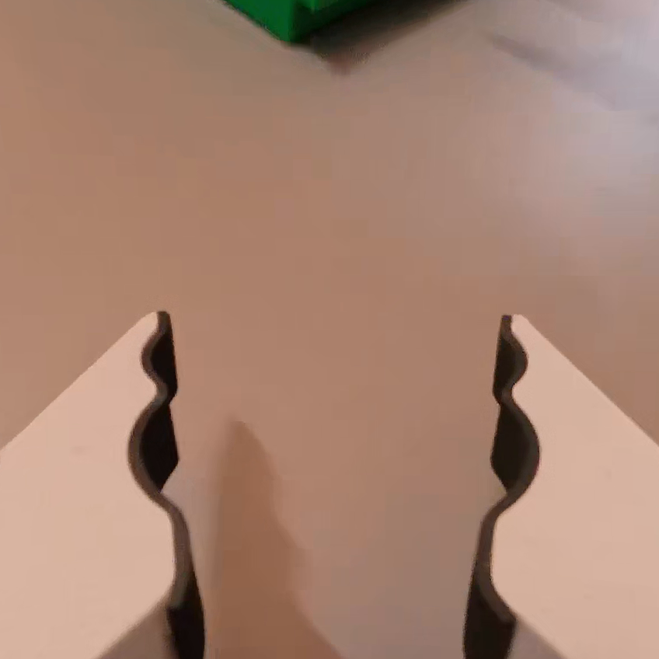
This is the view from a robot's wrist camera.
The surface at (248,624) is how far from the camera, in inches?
6.3
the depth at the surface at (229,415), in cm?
19.7
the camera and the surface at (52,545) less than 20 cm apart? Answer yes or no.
yes
